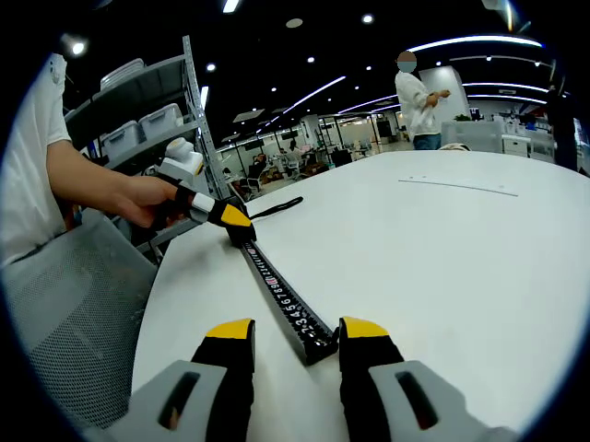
Operator: How far are the blade at x=287, y=299 and the point at x=191, y=316 from each other in centimetres? Roughly is fine. Just the number.
Robot: 12
Operator: I need to know which of the point at x=211, y=204 and the blade at x=287, y=299 is farther from the camera.
Robot: point at x=211, y=204
Operator: I want the depth gap: how far behind the point at x=191, y=316 is the point at x=353, y=184 in centimetres? Roughly is fine. Just the number.
Robot: 31
Operator: What's the as-the-crow-flies distance from the point at x=284, y=113 to the point at x=211, y=204 in centimetres? Roughly is fine. Just the number.
Robot: 621
Operator: What's the distance from my viewpoint to the point at x=324, y=300 in centimetres? Roughly is fine. Just the number.
Robot: 16
Operator: The point at x=313, y=119 is how far from the camera in centimetres? Roughly is fine. Just the number.
Robot: 542
Operator: distance from camera to the point at x=296, y=132 in centimetres? Roughly is fine. Just the number.
Robot: 562
Operator: Is distance camera to the point at x=284, y=113 smaller than 300 centimetres?
Robot: No
